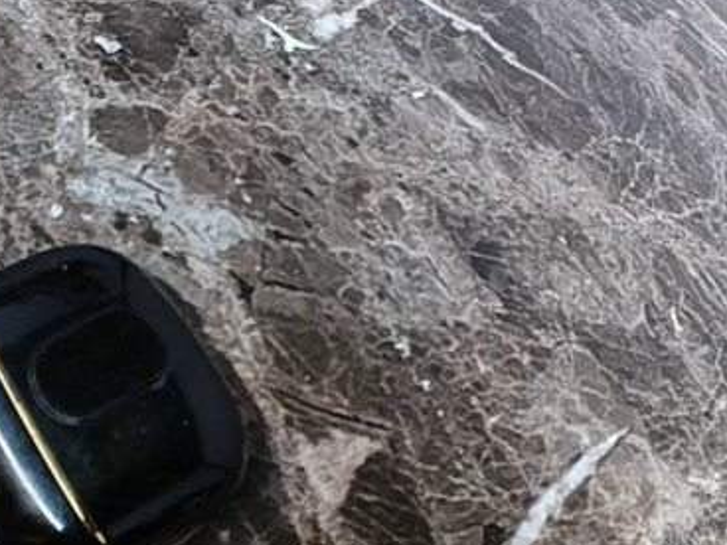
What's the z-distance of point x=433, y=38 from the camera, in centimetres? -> About 18.2 centimetres.
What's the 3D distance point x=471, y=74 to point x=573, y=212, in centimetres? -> ~4.7 centimetres
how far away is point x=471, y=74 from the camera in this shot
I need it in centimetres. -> Looks like 17.8 centimetres.
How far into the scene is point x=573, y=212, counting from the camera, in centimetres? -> That's 16.2 centimetres.
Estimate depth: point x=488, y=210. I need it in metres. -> That's 0.155 metres.
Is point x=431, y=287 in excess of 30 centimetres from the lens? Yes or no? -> no
